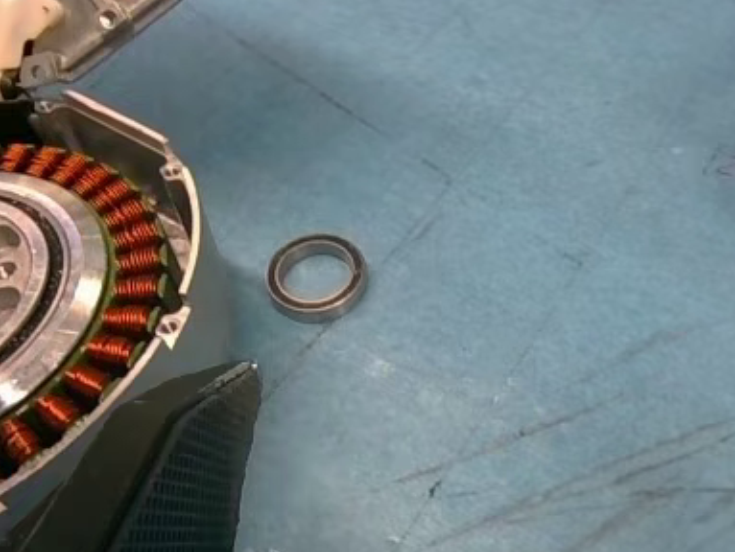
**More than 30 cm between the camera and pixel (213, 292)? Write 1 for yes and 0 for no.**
0

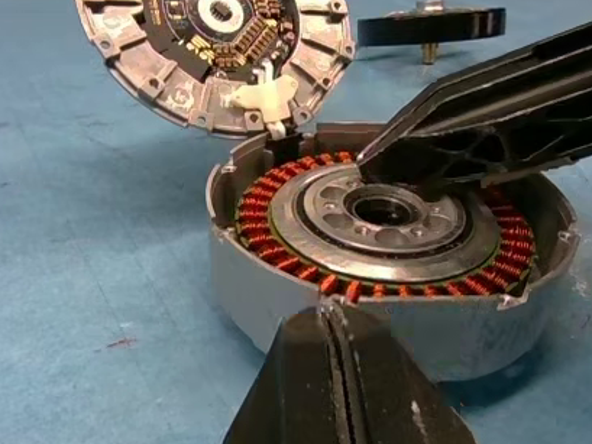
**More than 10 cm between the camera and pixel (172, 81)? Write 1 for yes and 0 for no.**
1

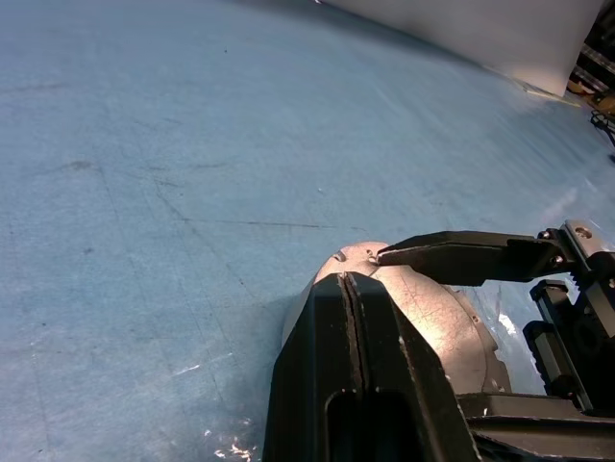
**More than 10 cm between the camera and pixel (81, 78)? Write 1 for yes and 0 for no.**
1

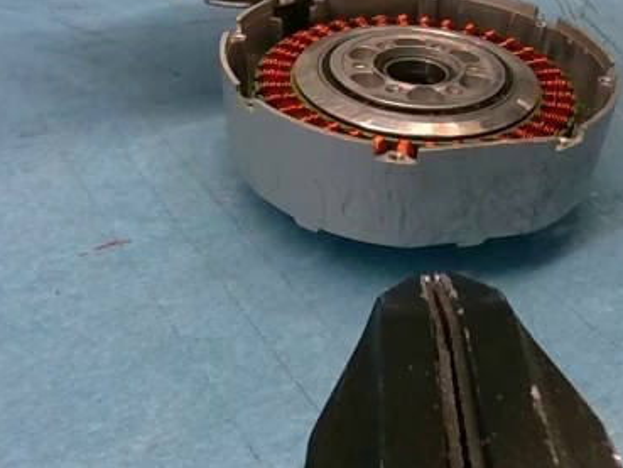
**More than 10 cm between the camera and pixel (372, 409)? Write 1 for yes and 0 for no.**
0

